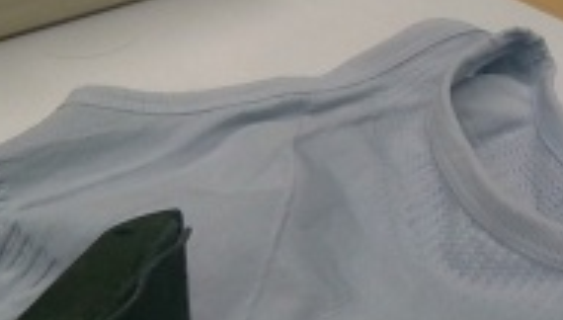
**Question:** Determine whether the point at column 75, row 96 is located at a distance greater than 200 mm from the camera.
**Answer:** yes

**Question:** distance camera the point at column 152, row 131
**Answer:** ~25.7 cm

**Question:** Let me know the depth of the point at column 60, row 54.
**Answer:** ~33.5 cm

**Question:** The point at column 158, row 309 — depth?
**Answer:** ~8.2 cm

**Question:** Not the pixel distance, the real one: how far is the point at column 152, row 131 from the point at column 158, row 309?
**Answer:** ~18.1 cm

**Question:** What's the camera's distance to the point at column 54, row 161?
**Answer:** ~24.6 cm

